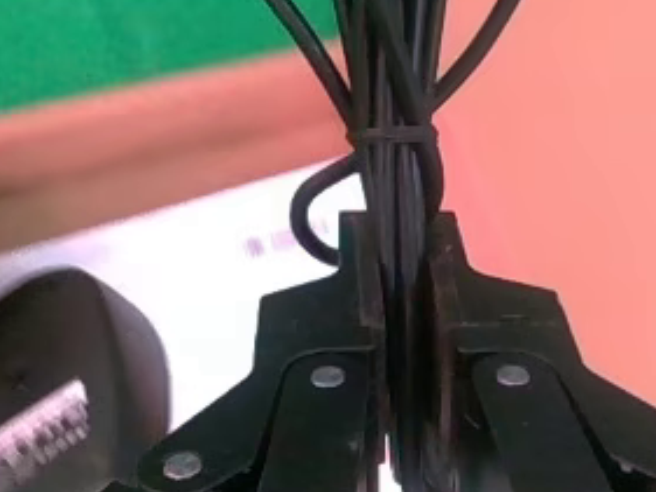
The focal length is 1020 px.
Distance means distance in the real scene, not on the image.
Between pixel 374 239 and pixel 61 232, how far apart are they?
0.172m

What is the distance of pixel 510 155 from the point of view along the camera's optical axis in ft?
1.018

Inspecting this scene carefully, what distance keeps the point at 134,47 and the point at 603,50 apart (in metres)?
0.156

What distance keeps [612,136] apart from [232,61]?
0.419 ft

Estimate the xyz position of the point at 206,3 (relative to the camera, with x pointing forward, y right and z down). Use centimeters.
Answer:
(34.7, -4.1, -8.3)

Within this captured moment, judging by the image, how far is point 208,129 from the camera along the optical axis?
295 mm

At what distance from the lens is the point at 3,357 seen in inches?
10.58

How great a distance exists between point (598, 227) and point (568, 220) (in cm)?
1.1

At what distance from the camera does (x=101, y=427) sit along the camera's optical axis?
0.259 meters

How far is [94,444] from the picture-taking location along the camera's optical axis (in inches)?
10.13

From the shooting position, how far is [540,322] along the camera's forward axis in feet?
0.420

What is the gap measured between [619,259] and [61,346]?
0.167 meters

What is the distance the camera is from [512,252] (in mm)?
299

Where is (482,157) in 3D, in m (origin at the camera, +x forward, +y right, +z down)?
(0.306, 0.046, -0.027)

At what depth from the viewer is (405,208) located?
0.141 meters

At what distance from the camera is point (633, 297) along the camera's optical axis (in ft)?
1.020

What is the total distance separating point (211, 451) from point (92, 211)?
0.204 meters

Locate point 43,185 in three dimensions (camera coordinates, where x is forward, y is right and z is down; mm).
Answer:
(287, -80, -17)
